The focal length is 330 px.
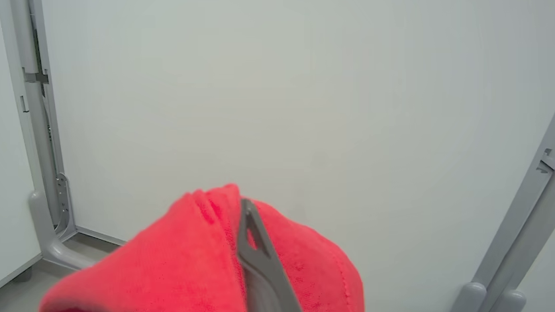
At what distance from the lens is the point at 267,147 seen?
0.691 meters

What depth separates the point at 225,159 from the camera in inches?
28.29

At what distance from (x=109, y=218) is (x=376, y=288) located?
0.717 m

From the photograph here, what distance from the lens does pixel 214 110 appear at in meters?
0.695

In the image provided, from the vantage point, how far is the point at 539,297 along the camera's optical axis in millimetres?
657

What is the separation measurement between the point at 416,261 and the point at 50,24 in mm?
967

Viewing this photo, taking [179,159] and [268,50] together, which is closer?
[268,50]

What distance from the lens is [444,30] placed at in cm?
57.7

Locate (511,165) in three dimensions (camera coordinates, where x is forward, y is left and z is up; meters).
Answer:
(0.609, -0.391, -0.020)

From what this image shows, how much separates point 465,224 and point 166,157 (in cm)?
63.3

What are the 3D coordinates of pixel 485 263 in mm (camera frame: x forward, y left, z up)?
(660, -398, -209)

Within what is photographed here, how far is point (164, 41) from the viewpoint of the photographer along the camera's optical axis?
2.211ft

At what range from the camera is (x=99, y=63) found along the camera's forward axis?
2.367 feet

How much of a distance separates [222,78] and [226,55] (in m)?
0.042

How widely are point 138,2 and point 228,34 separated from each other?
202mm

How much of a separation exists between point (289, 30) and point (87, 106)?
1.692 ft

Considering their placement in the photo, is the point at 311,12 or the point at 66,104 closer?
the point at 311,12

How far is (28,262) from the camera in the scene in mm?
709

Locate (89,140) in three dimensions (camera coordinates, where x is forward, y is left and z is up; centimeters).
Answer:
(79.1, 48.9, 4.6)

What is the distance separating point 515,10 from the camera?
552 millimetres

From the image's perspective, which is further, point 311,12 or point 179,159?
point 179,159
